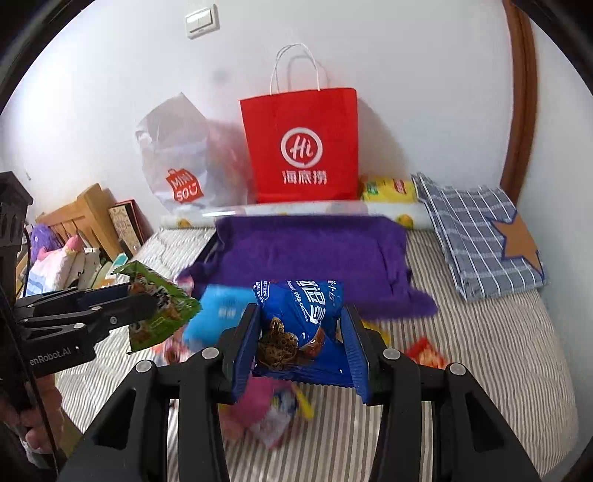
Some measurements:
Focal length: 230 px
I want to know how far the spot at pixel <352, 313> is from the camera.
That's 10.8 centimeters.
Which lies at the greater depth: the spot at pixel <260, 364> or the spot at pixel <191, 152>?
I'd go with the spot at pixel <191, 152>.
From this vantage point, how far off is the spot at pixel <317, 184>?
It's about 46.4 centimeters away.
